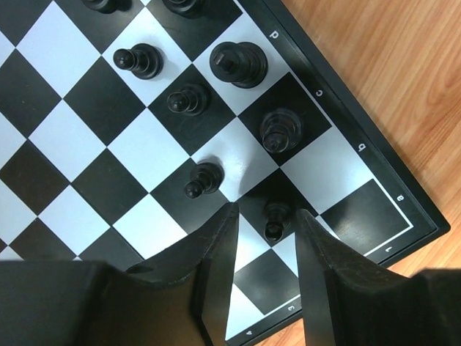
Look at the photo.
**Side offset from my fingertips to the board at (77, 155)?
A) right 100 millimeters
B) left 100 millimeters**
B

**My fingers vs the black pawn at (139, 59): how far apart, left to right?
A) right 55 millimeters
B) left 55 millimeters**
B

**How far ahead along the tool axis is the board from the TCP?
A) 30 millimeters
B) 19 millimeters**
A

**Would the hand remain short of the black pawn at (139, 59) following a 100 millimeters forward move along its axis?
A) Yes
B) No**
B

